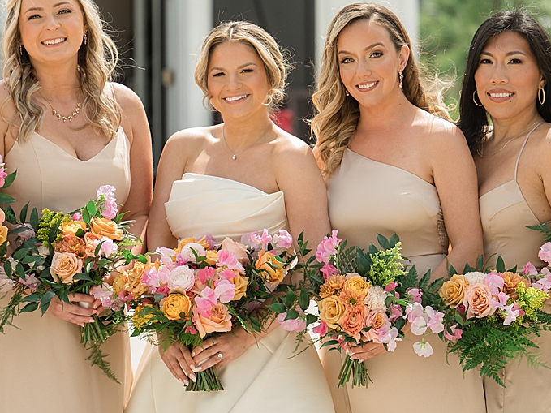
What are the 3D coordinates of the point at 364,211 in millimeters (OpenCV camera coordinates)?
(308, 16, 4749)

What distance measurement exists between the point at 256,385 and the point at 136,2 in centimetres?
1009

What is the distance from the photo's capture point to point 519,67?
4765 mm

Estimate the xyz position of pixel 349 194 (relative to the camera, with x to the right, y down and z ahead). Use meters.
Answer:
(0.26, -0.04, 4.80)

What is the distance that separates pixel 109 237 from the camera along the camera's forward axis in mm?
4450

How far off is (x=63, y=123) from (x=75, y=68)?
8.6 inches

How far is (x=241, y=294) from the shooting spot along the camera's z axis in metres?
4.44

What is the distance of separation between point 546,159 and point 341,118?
0.79 meters

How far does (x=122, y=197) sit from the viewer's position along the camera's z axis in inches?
190

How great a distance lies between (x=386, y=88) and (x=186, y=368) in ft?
3.97

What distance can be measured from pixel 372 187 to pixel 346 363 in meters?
0.62

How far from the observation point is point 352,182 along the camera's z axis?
4822 millimetres

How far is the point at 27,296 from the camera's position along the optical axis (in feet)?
14.7

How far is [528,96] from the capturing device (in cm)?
479

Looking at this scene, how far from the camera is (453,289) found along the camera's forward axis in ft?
14.4

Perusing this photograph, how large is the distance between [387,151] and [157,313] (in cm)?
103

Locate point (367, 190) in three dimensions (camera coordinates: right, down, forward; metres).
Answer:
(0.32, -0.06, 4.77)

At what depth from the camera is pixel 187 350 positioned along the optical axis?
181 inches
